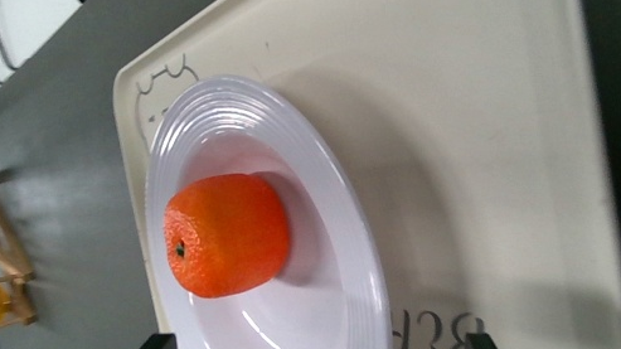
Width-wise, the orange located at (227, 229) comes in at 6.7 cm.
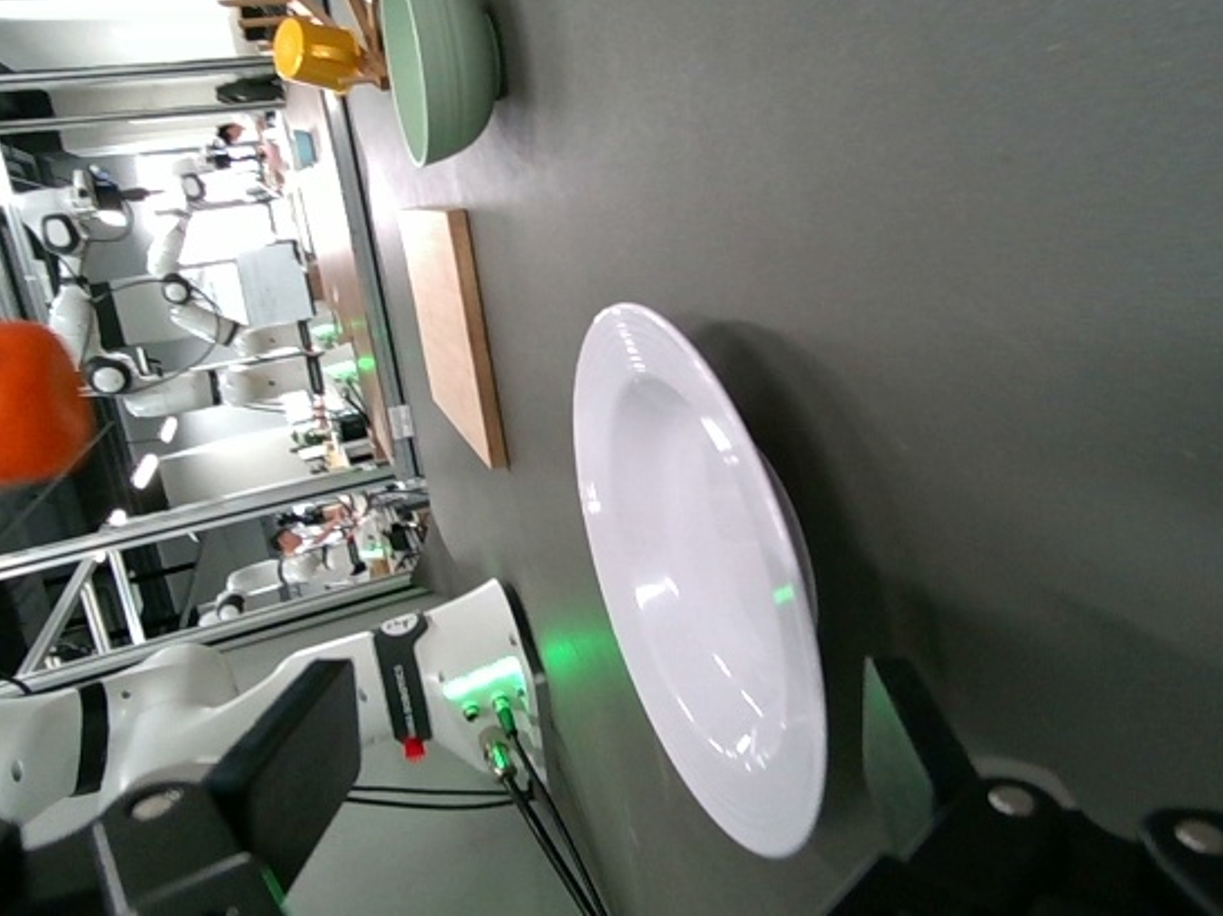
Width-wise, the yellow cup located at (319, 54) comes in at 6.5 cm.
